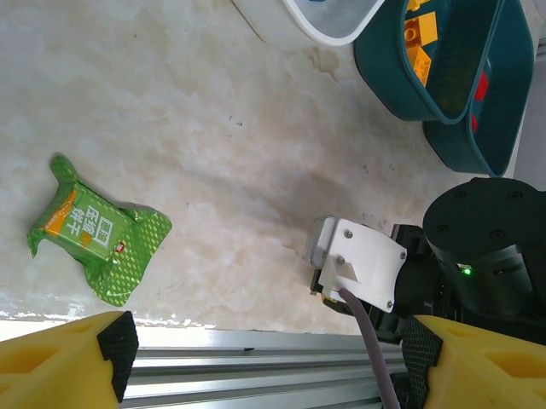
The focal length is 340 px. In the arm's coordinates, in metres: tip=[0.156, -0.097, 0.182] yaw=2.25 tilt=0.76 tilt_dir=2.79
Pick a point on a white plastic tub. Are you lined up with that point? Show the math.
White plastic tub: at (288, 25)
Where the gripper would land, going straight down: (116, 242)
Offset right in the image ≈ 0.118 m
Offset up in the image ≈ 0.155 m
Image right, in the arm's axes = (cos(yaw), sin(yaw)) = (cos(2.25), sin(2.25)) = (-0.628, 0.778)
Image up, in the arm's axes = (-sin(yaw), cos(yaw)) = (-0.778, -0.628)
Move = offset right × image right + offset up × image up = 0.118 × (-0.628, 0.778) + 0.155 × (-0.778, -0.628) = (-0.195, -0.006) m
Goal = tip + move = (0.156, -0.097) + (-0.195, -0.006) = (-0.039, -0.103) m
Length of the move = √((-0.195)² + (-0.006)²) = 0.195 m
Lined up (within 0.02 m)? 0.195 ≥ 0.02, so no
